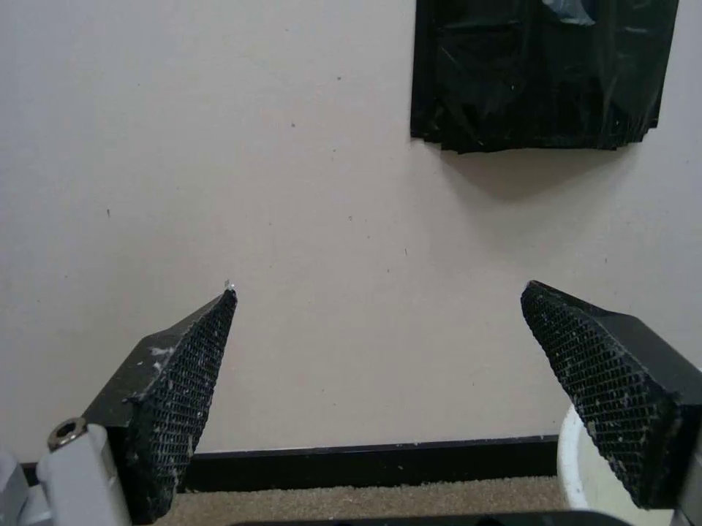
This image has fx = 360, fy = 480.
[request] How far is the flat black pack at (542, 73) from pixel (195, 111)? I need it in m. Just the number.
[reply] 0.425
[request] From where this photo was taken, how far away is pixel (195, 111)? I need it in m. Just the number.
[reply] 0.460
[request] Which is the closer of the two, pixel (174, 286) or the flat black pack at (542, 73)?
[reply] flat black pack at (542, 73)
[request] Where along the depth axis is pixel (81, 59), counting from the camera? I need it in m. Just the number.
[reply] 0.444
